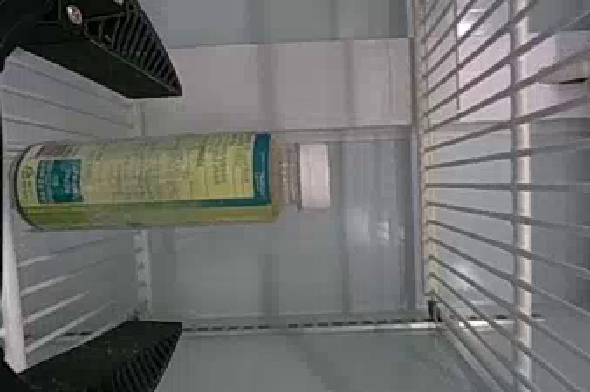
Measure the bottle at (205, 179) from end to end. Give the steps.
Physical span: about 17.6 cm
Endpoints: (14, 186), (328, 175)
Span in pixels = sqrt((328 - 14)^2 + (186 - 175)^2) = 314 px
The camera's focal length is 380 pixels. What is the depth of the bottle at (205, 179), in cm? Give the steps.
Distance = focal length * physical span / span in pixels = 380 * 17.6 / 314 = 21.3 cm
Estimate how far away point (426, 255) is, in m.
0.364
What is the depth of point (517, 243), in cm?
20.1
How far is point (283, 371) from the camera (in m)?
0.277
